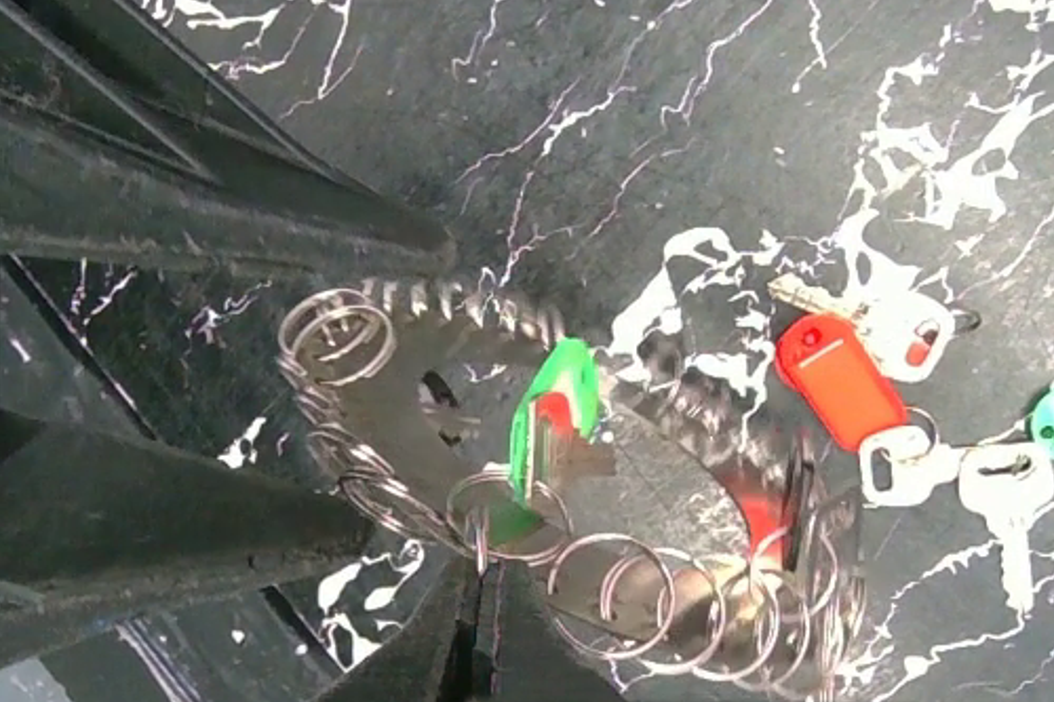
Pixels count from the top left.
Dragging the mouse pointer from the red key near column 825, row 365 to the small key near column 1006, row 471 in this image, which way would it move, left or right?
right
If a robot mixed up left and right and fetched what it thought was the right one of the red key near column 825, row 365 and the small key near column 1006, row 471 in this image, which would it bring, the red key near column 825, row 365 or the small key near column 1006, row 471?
the red key
